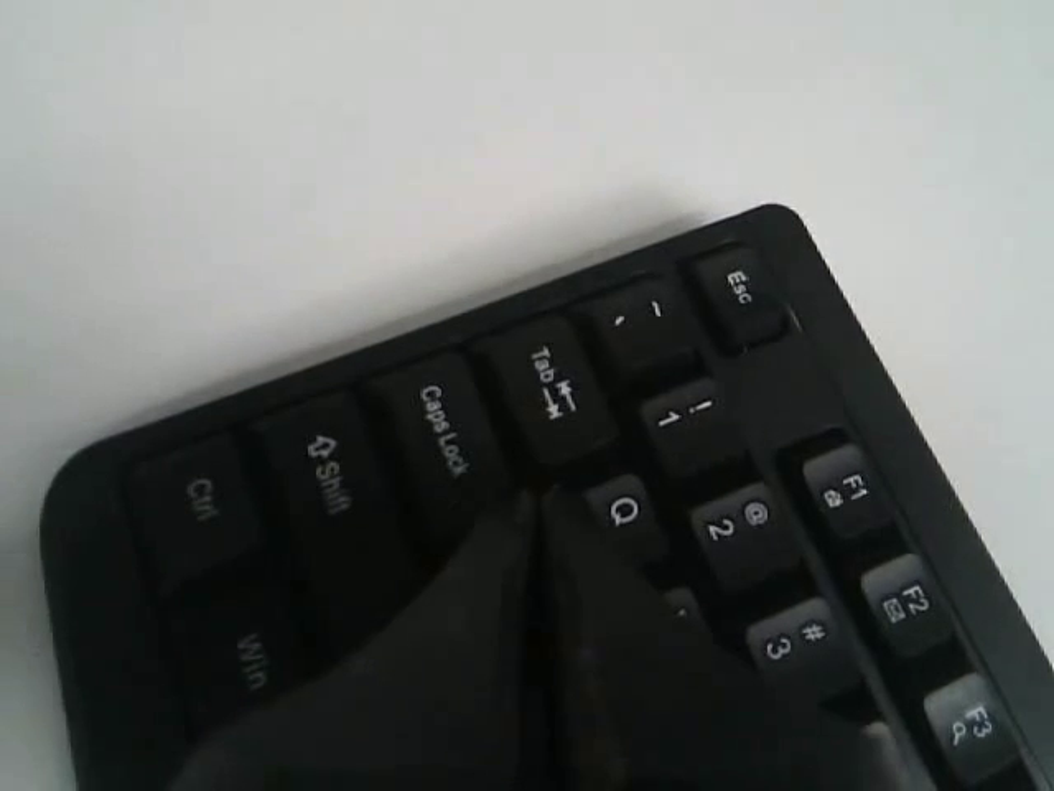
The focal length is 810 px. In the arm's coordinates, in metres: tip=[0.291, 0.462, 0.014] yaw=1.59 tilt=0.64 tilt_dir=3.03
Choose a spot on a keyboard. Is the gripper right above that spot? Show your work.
Keyboard: pixel (697, 383)
Spot straight below the gripper: (519, 592)
Offset right in the image ≈ 0.028 m
Offset up in the image ≈ 0.034 m
Image right, in the arm's axes = (cos(yaw), sin(yaw)) = (cos(1.59), sin(1.59)) = (-0.019, 1.000)
Image up, in the arm's axes = (-sin(yaw), cos(yaw)) = (-1.000, -0.019)
Move = offset right * image right + offset up * image up = 0.028 * (-0.019, 1.000) + 0.034 * (-1.000, -0.019) = (-0.035, 0.027) m
Target = tip + move = (0.291, 0.462) + (-0.035, 0.027) = (0.256, 0.489) m
Distance to move = sqrt((-0.035)^2 + 0.027^2) = 0.044 m
Lined up (within 0.02 m)? 0.044 >= 0.02, so no
